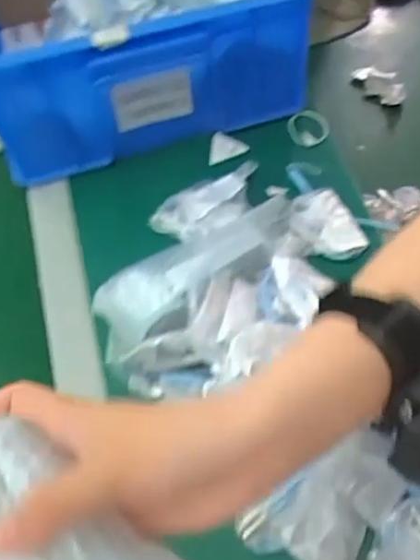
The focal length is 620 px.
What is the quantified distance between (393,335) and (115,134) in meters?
0.46

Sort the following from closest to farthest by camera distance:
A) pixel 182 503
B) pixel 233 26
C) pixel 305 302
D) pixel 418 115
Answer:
1. pixel 182 503
2. pixel 305 302
3. pixel 233 26
4. pixel 418 115

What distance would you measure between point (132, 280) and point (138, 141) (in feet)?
0.71

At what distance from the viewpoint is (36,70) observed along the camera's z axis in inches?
22.06

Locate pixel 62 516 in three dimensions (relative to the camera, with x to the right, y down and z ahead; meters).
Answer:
(-0.056, 0.090, 0.238)

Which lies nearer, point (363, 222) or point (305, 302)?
point (305, 302)

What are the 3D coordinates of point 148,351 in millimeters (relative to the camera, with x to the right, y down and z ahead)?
(-50, 60, 517)

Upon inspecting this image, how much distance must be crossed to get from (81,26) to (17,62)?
0.741ft

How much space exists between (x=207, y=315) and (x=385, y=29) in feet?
5.80

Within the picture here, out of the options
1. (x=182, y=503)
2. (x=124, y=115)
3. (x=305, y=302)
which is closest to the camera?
(x=182, y=503)

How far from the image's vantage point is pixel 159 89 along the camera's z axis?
2.054ft

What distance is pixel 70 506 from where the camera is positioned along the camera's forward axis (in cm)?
23.9

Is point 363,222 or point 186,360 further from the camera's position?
point 363,222

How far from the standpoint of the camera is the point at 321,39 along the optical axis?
1951 mm

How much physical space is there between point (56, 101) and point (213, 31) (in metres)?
0.16

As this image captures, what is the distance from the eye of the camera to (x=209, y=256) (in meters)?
0.58

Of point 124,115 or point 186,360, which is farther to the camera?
point 124,115

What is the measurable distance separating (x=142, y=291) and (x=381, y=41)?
161.5cm

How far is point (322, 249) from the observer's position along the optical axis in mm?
601

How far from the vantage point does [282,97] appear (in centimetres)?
68.8

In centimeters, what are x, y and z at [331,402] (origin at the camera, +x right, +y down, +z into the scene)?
(5.4, 5.4, 26.9)

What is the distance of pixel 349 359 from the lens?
0.27 metres

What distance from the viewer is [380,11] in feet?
6.46
